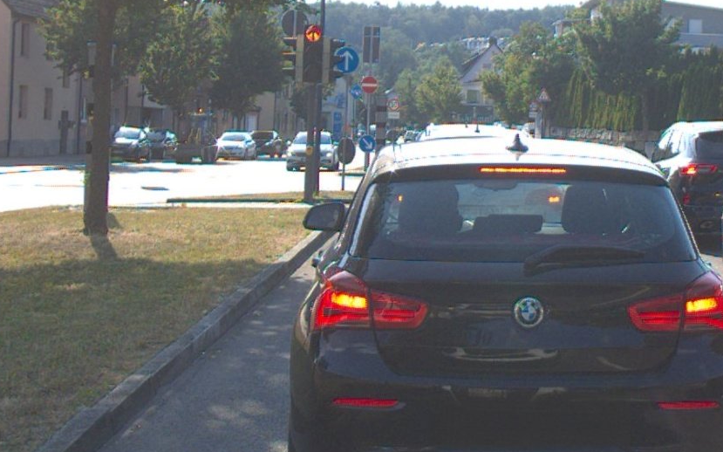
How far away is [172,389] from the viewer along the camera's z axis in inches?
326

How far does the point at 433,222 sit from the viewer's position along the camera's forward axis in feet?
18.0

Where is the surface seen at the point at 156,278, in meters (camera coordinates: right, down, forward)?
(-1.84, 0.44, 12.95)

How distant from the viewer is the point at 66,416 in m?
6.93

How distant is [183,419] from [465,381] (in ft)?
9.58

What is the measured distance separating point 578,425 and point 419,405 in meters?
0.55

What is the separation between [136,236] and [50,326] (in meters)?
8.13

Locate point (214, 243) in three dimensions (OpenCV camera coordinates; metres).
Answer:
(-1.77, 0.18, 17.26)

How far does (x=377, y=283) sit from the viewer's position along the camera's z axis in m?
4.88

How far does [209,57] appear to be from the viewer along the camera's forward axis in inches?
3049

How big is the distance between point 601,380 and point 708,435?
41 centimetres

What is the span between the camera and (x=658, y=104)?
63.9 meters

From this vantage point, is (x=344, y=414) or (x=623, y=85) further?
(x=623, y=85)

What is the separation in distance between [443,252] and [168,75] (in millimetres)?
72984

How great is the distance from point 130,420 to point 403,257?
261 cm

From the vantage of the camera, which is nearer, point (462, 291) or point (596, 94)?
point (462, 291)

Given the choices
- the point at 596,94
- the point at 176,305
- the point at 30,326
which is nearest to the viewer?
the point at 30,326

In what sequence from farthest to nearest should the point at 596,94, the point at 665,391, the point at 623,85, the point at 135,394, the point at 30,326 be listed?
the point at 596,94, the point at 623,85, the point at 30,326, the point at 135,394, the point at 665,391

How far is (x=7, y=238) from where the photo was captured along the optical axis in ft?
57.6

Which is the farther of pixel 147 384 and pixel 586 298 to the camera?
pixel 147 384

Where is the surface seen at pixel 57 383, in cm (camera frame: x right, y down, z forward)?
(-160, 78, 763)

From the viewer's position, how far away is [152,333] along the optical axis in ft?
30.9

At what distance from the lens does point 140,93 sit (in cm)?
7957
